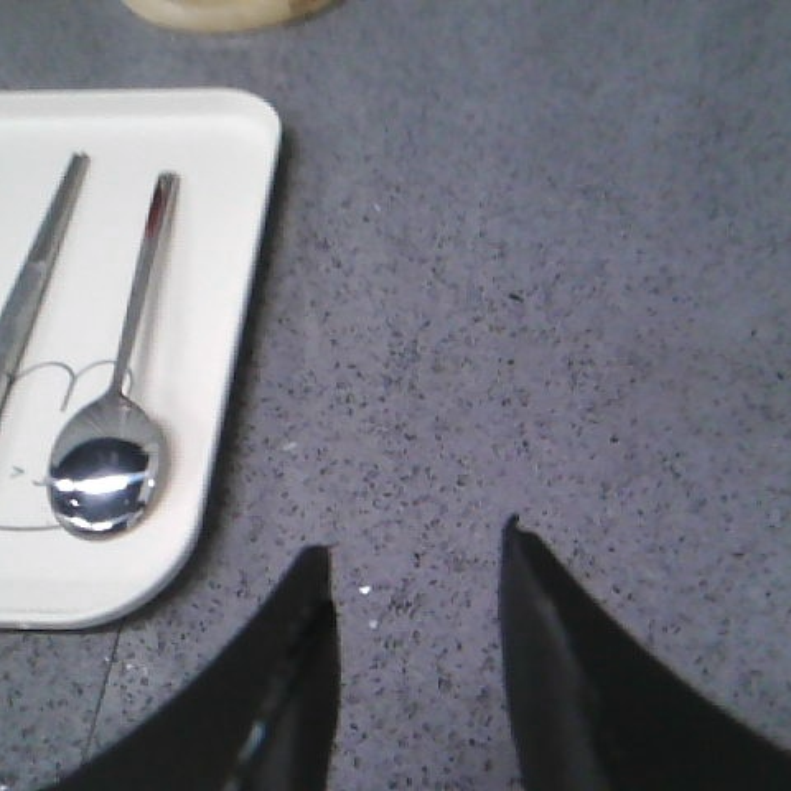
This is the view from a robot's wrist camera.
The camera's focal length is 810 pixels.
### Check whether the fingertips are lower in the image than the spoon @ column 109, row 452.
yes

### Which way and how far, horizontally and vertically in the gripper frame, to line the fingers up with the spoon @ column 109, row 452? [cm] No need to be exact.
10 cm left, 5 cm down

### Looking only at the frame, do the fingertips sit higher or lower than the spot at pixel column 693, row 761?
higher

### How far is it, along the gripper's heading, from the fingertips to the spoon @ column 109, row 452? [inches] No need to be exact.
6 in

